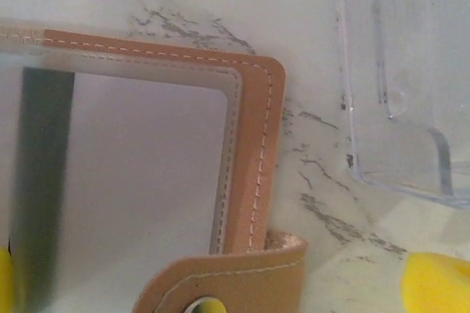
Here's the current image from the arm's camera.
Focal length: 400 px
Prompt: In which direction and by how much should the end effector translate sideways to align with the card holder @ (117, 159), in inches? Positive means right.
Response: -0.8

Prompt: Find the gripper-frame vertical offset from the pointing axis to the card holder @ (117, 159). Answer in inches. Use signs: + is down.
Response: -1.0

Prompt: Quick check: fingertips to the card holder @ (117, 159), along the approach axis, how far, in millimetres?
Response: 9

